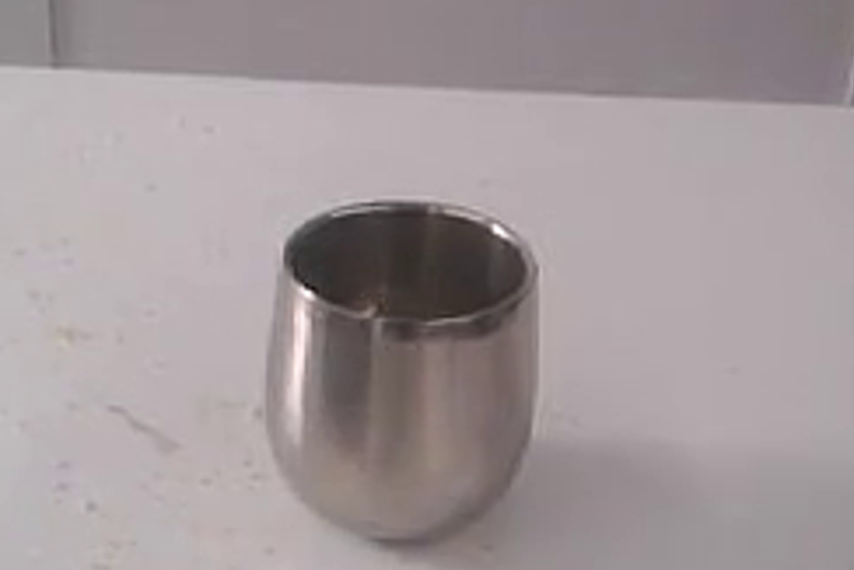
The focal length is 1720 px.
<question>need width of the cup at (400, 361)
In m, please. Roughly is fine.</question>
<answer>Best guess: 0.07 m.</answer>
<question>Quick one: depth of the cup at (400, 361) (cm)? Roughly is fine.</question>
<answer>About 44 cm.</answer>
